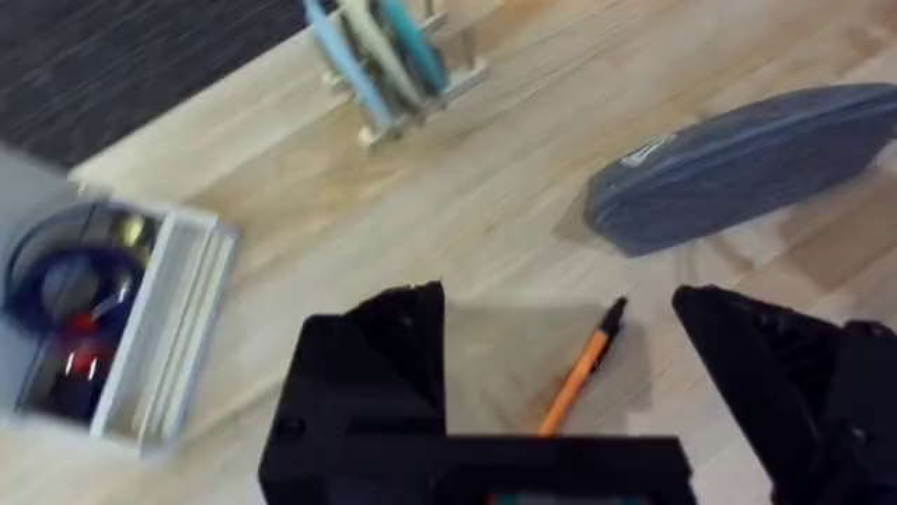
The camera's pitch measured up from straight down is 13 degrees.
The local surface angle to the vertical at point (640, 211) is 22 degrees.
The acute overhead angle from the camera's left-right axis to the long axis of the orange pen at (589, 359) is 56 degrees.
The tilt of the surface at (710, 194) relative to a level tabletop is 66 degrees.
